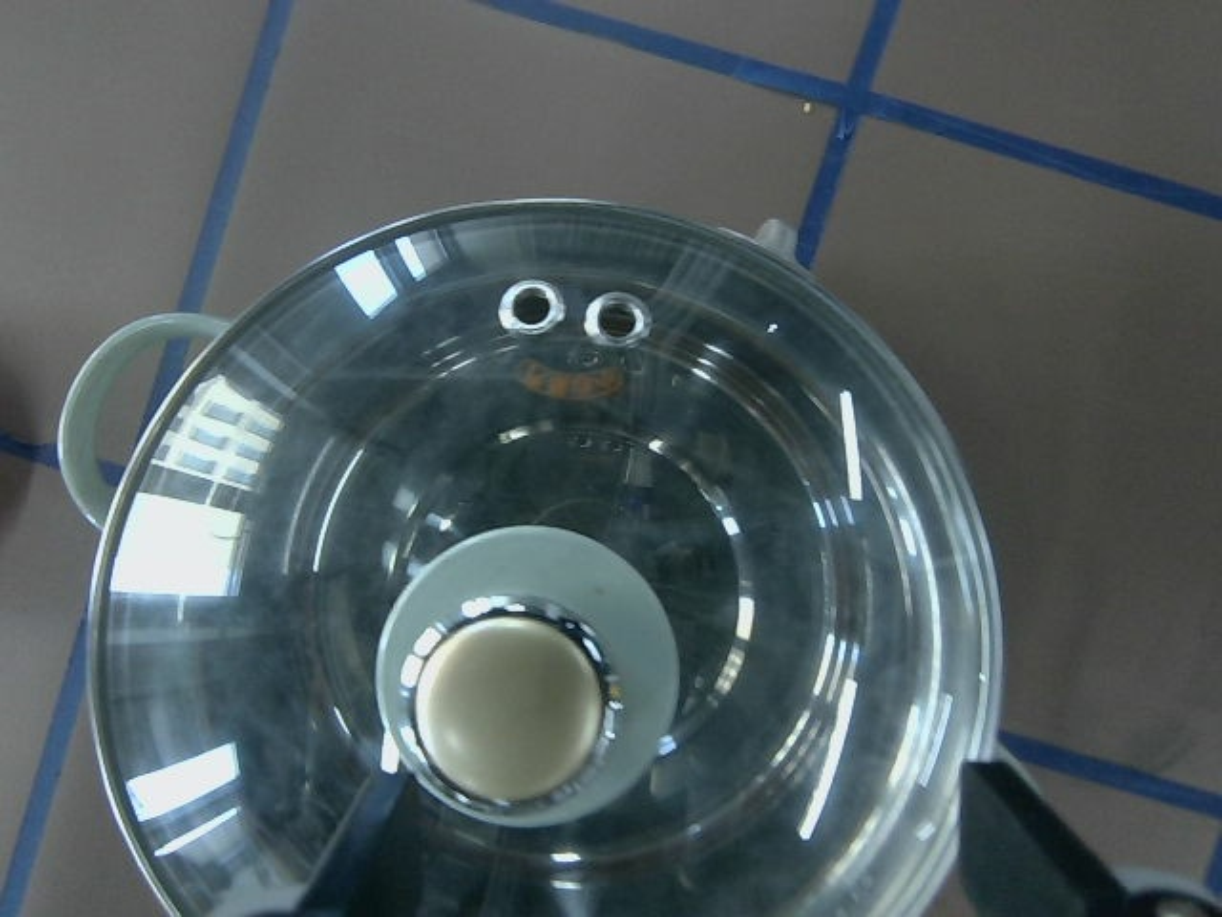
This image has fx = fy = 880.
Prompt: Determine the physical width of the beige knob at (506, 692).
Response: ~34 mm

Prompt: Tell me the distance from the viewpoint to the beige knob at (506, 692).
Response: ~162 mm

